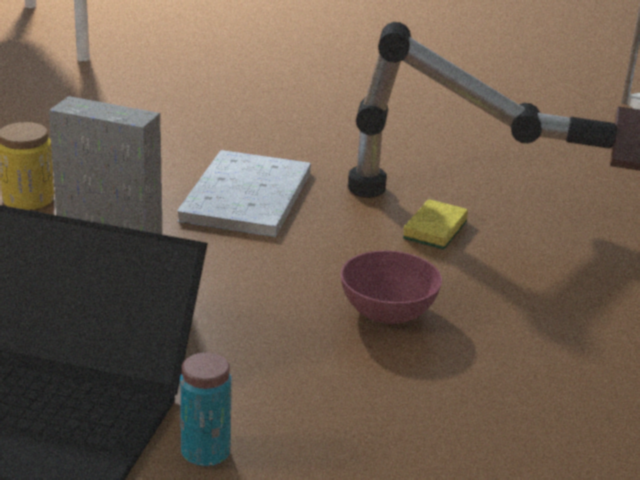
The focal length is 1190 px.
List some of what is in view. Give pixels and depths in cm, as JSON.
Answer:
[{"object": "book", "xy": [245, 193], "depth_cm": 202.8}, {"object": "box", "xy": [107, 163], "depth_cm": 181.9}]

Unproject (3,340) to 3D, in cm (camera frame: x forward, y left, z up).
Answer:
(159.8, 42.5, -13.5)

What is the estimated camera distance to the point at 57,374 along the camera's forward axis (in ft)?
5.15

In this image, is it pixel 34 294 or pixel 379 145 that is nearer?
pixel 34 294

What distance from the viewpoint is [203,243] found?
156.1 centimetres

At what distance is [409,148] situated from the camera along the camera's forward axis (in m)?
2.27

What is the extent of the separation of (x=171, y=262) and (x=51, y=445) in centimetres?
28.3

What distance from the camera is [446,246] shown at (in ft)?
6.36

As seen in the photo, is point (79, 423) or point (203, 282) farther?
point (203, 282)

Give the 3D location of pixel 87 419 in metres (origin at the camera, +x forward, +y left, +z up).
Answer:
(1.489, 0.291, -0.224)

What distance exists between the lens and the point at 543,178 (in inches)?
85.86

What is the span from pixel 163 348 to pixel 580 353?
0.59 metres

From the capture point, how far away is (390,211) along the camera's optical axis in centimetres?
204.0

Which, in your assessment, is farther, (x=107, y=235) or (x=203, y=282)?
(x=203, y=282)

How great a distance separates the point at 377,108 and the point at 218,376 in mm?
758

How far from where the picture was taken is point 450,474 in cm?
145.1

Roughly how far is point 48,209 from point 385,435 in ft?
2.55

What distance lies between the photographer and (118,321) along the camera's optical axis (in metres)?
1.57
